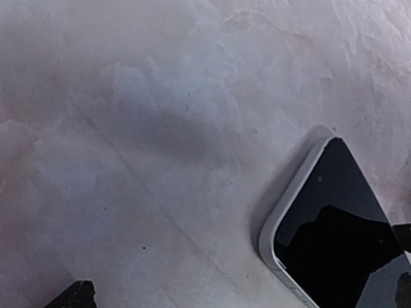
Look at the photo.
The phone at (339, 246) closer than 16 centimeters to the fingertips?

Yes.

